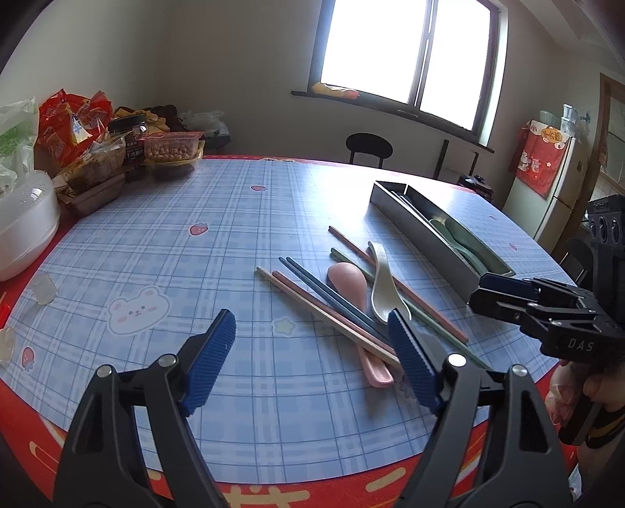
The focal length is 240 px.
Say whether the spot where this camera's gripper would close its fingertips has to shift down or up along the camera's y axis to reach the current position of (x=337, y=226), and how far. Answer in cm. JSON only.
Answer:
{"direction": "up", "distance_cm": 6.9}

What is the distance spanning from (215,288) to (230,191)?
22.6 centimetres

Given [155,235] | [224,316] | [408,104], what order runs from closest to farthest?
[224,316] < [155,235] < [408,104]

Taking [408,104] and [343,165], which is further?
[408,104]

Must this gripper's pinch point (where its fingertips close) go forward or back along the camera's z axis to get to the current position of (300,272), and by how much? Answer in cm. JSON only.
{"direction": "forward", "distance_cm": 9.1}

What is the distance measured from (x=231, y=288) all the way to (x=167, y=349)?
0.275 feet

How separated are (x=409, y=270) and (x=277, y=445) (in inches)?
9.41

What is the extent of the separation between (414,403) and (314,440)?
0.079 m

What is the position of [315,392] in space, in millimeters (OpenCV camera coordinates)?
(2, 98, 147)

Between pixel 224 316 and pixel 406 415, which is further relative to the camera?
pixel 406 415

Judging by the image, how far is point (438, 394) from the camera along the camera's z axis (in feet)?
0.196

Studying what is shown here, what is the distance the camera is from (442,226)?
35.7 cm

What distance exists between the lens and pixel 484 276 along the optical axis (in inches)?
7.02

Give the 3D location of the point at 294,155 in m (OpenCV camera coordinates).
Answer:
(-0.100, -0.529, 1.262)

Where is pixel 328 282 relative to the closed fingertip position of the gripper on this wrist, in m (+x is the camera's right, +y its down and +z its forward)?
(0.016, -0.003, 0.111)

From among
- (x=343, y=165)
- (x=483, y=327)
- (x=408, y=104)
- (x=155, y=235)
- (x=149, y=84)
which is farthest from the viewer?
(x=408, y=104)

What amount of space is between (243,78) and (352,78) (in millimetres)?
635

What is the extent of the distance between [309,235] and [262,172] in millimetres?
248

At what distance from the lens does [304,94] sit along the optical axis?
1.070m

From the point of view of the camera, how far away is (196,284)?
21.0 cm

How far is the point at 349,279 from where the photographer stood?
0.225 m

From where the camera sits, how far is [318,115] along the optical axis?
1.159m

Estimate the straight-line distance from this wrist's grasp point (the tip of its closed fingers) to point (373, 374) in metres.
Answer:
0.070

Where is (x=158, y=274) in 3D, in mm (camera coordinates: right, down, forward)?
(-157, 24, 209)

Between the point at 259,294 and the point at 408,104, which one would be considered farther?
the point at 408,104

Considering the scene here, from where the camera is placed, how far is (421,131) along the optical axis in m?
1.283

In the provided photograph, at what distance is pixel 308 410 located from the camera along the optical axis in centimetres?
13.5
